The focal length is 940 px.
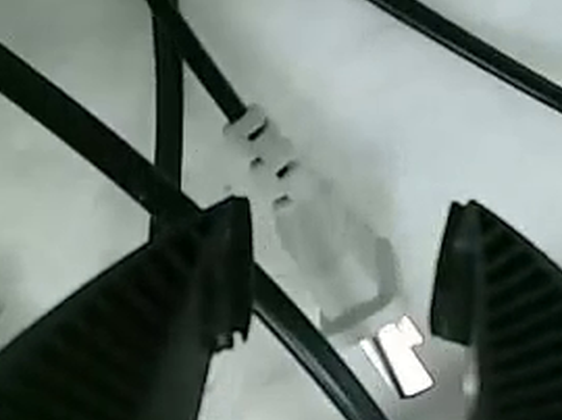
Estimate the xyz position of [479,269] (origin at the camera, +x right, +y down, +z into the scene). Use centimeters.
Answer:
(2.4, 0.7, 11.6)

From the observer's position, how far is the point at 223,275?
0.412 feet

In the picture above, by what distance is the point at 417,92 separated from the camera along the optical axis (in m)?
0.169

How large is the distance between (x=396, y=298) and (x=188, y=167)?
0.150 feet

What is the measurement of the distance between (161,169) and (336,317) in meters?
0.043

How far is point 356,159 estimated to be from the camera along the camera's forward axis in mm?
170

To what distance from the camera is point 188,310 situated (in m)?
0.115

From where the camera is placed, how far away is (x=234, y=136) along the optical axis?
16.1 centimetres

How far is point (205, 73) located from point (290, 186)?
1.00 inches

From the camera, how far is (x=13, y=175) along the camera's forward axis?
0.157 meters

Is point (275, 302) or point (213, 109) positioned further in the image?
point (213, 109)

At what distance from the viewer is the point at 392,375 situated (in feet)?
0.589

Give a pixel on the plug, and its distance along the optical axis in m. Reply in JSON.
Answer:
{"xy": [315, 238], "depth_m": 0.169}

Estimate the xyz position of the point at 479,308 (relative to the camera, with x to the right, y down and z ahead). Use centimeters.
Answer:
(2.3, 1.1, 11.0)

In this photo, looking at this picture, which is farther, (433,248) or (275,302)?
(433,248)

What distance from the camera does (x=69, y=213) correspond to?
0.161 metres
